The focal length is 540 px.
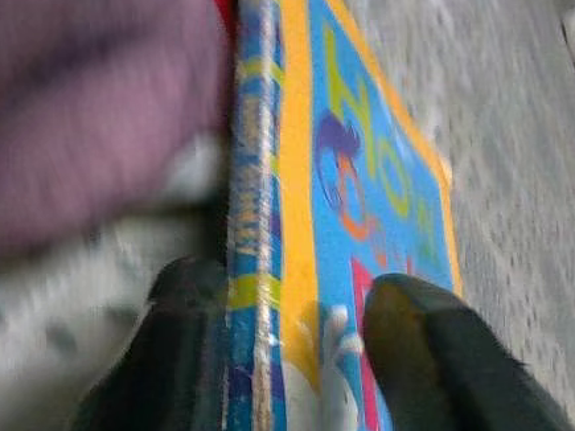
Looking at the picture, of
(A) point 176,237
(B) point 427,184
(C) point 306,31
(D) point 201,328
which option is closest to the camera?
(D) point 201,328

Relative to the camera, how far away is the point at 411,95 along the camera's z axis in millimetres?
267

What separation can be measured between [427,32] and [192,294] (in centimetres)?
27.1

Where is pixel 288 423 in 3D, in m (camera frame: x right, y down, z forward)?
(0.000, 0.036, 0.091)

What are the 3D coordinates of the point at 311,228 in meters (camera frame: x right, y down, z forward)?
(0.005, 0.003, 0.124)

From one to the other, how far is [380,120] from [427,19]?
0.144 m

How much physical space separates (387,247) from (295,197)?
0.065m

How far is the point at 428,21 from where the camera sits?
0.316 m

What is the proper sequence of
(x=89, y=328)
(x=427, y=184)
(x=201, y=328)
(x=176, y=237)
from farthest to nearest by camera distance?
(x=427, y=184), (x=176, y=237), (x=89, y=328), (x=201, y=328)

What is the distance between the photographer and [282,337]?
3.89 inches

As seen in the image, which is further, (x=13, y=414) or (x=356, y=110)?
(x=356, y=110)

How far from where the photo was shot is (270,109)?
0.118 m

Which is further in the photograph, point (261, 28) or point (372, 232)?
point (372, 232)

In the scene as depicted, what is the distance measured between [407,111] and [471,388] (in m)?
0.203

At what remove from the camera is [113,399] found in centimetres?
6.3

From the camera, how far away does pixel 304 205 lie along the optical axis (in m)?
0.123

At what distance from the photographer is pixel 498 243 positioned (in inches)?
12.49

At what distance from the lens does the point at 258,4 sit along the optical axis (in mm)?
132

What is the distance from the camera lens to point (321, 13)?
176 mm

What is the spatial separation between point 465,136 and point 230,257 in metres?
0.251

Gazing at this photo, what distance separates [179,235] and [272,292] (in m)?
0.031

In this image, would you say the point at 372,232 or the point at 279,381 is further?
the point at 372,232

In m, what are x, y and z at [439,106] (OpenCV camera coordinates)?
(0.082, -0.059, 0.298)
